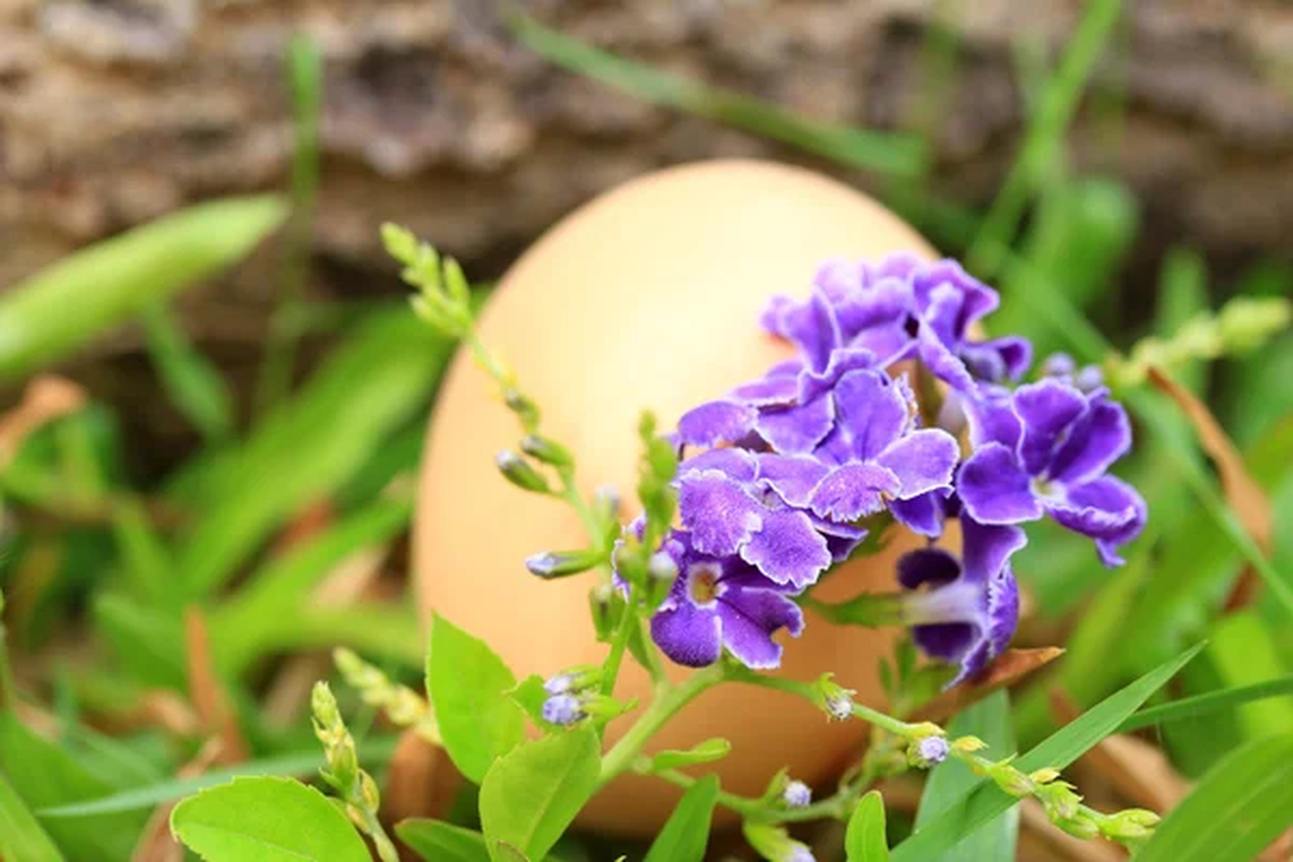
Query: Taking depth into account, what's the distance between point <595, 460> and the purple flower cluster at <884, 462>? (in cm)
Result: 3
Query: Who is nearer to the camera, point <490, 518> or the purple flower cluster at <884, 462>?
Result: purple flower cluster at <884, 462>
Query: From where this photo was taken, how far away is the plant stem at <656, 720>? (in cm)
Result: 14
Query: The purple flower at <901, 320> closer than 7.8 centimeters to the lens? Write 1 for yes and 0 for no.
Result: 0
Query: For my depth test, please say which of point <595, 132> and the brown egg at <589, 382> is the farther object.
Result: point <595, 132>
